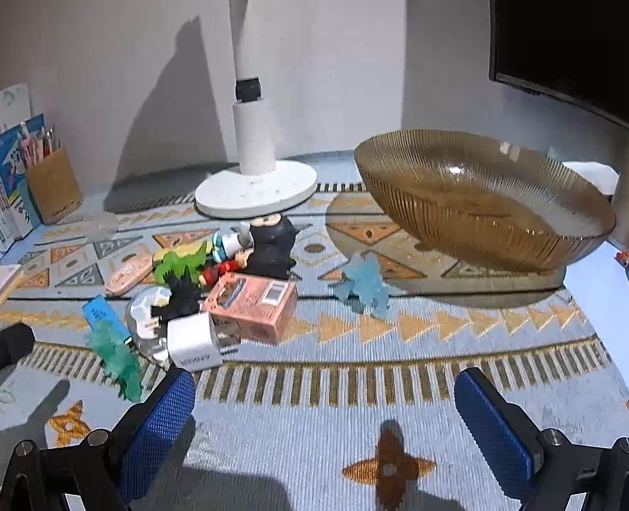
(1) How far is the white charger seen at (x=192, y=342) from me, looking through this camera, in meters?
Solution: about 0.164 meters
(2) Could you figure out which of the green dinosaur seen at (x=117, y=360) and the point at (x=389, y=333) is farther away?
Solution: the point at (x=389, y=333)
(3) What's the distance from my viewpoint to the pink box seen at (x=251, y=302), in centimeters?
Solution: about 19.8 centimeters
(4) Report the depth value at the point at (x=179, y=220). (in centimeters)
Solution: about 35.2 centimeters
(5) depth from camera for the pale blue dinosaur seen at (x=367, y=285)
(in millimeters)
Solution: about 217 millimeters
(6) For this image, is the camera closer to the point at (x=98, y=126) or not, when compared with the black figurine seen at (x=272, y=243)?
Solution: no
